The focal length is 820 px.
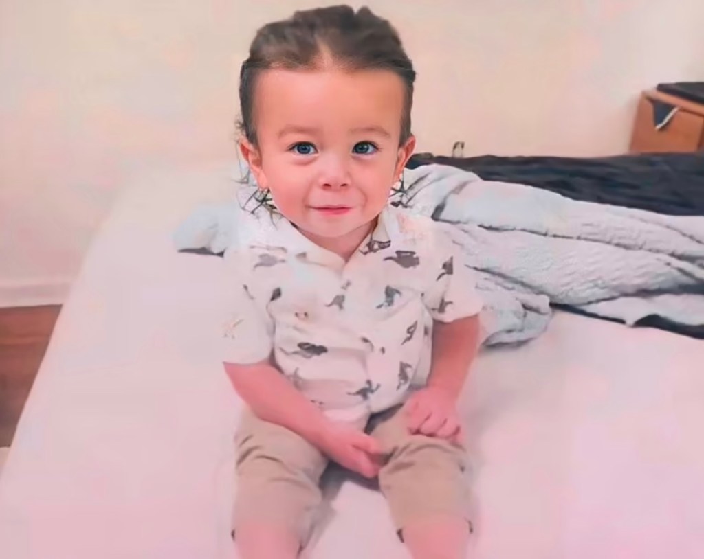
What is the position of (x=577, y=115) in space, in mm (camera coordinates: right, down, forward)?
(638, -463, 2311)

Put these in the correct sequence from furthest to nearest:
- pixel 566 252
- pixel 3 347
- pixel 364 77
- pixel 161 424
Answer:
pixel 3 347, pixel 566 252, pixel 161 424, pixel 364 77

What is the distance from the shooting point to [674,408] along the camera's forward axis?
0.96 metres

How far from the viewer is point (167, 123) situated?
6.82ft

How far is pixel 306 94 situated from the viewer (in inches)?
29.5

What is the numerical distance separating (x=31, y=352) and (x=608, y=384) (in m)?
1.38

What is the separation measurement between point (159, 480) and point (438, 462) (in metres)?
0.28

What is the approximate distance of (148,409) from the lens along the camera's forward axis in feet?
3.05

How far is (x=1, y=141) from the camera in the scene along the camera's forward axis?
2.02m

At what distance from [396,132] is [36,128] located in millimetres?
1494

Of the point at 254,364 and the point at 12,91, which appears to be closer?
the point at 254,364

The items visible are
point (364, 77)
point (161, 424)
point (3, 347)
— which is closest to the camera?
point (364, 77)

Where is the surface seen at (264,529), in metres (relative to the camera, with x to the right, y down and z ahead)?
(-0.08, 0.23, 0.74)

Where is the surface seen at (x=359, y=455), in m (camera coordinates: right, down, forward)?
(0.01, 0.18, 0.83)

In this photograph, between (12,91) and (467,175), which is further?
(12,91)

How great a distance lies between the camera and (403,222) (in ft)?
3.03

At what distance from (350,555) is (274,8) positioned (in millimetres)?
1586

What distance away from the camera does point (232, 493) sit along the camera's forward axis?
2.66 feet

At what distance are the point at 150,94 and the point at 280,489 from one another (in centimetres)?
148

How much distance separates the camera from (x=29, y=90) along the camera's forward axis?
78.1 inches

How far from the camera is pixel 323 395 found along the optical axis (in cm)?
90

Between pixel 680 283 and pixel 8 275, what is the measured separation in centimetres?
168

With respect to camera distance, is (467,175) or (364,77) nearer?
(364,77)
